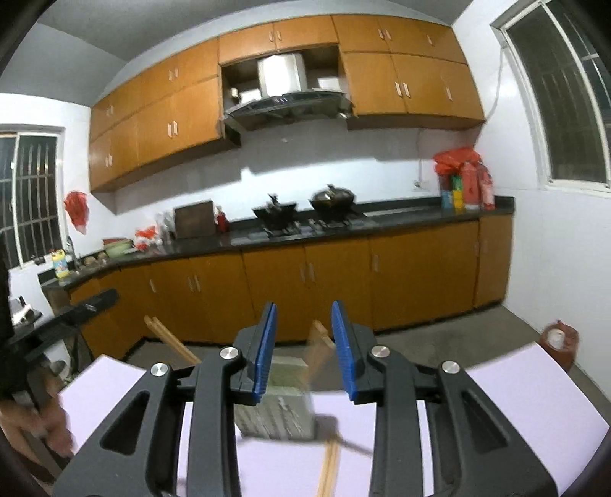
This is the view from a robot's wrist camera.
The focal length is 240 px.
Compare the spot at pixel (327, 402) with the spot at pixel (110, 282): which one is closer to the camera? the spot at pixel (327, 402)
For the log: distance between the spot at pixel (346, 362) and the spot at pixel (180, 210)? around 2.21 m
For this image, determine the depth of the spot at pixel (180, 210). around 1.92 m
